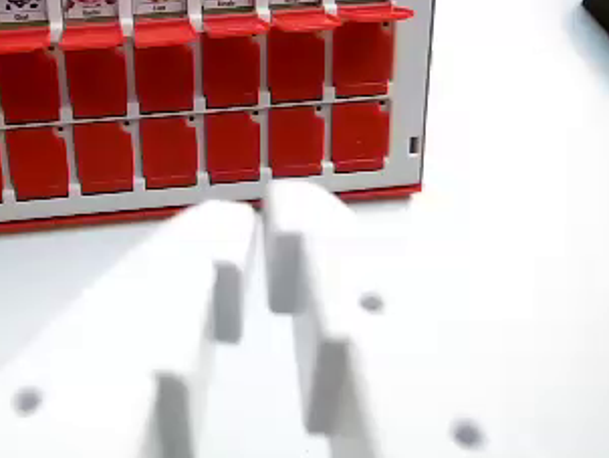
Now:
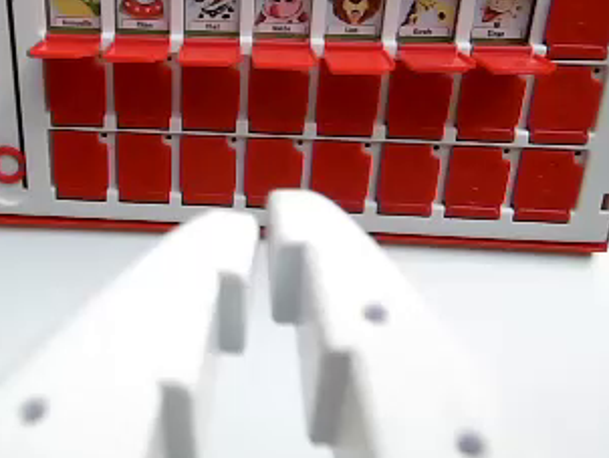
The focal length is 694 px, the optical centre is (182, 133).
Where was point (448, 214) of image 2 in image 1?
[275, 175]
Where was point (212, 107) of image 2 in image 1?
[31, 97]
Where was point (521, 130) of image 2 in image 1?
[328, 86]
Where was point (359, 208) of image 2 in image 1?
[193, 180]
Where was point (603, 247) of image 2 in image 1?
[417, 188]
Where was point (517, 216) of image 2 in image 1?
[337, 169]
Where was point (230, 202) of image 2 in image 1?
[66, 192]
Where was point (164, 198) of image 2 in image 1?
out of view
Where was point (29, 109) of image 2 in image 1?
out of view
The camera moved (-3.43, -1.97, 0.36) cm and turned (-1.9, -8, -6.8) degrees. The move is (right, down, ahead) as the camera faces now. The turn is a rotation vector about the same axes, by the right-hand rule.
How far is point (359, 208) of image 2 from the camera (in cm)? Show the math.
Same point in image 1: (193, 180)
Lens distortion: small
Without the rotation = (193, 180) rotated by (1.9, 8, 6.8) degrees = (286, 164)
Shift in x = 286 − 359 = -73 px
Pixels from centre = 286 − 182 = 104 px
Depth = (focal length × move right − pixels from centre × move ahead) ÷ shift = (694 × (-3.43) − 104 × 0.36) ÷ (-73) = (-2380.42 − 37.44) ÷ (-73) = -2417.86 ÷ (-73) = 33.1 cm
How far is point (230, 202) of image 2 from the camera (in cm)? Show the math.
Same point in image 1: (66, 192)
Lens distortion: small
Without the rotation = (66, 192) rotated by (1.9, 8, 6.8) degrees = (159, 160)
Shift in x = 159 − 230 = -71 px
Pixels from centre = 159 − 182 = -23 px
Depth = (focal length × move right − pixels from centre × move ahead) ÷ shift = (694 × (-3.43) − (-23) × 0.36) ÷ (-71) = (-2380.42 − (-8.28)) ÷ (-71) = -2372.14 ÷ (-71) = 33.4 cm
